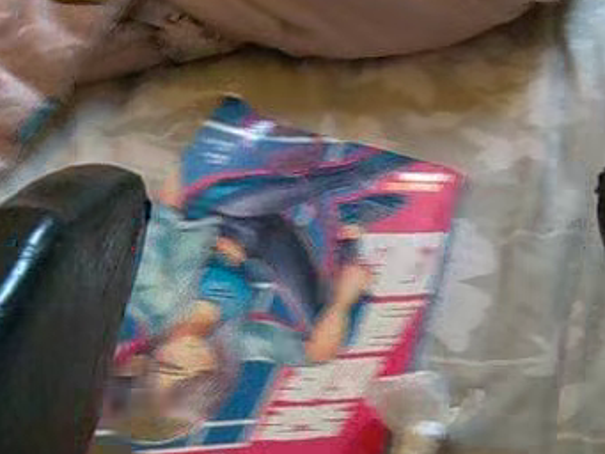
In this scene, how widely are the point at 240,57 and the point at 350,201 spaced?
153mm

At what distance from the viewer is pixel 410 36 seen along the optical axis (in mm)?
459

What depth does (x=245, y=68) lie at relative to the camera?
1.517ft

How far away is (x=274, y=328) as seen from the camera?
31.1 cm

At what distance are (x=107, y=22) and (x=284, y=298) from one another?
7.82 inches

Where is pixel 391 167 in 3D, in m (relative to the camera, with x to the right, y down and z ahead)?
(0.048, -0.032, 0.389)

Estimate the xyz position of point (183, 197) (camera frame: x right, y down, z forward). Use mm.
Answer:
(-59, -14, 364)

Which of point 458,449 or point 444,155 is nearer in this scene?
point 458,449

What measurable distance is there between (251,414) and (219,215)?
110mm

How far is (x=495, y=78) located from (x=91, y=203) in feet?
1.40

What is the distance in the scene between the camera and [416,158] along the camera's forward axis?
0.41 m

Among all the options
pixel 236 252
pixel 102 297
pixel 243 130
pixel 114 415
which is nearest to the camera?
pixel 102 297

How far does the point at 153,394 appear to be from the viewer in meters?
0.29

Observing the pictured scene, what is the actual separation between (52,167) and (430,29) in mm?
246

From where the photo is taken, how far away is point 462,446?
0.29 m

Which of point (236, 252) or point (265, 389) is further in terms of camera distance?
point (236, 252)

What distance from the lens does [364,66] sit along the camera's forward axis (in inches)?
18.61

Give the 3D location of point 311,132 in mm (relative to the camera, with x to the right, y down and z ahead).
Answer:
(5, -55, 423)

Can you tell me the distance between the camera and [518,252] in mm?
362

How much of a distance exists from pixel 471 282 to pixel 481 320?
2.2 centimetres

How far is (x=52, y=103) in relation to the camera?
1.322 feet

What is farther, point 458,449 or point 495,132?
point 495,132

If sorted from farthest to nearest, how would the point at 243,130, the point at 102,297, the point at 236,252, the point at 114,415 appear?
1. the point at 243,130
2. the point at 236,252
3. the point at 114,415
4. the point at 102,297
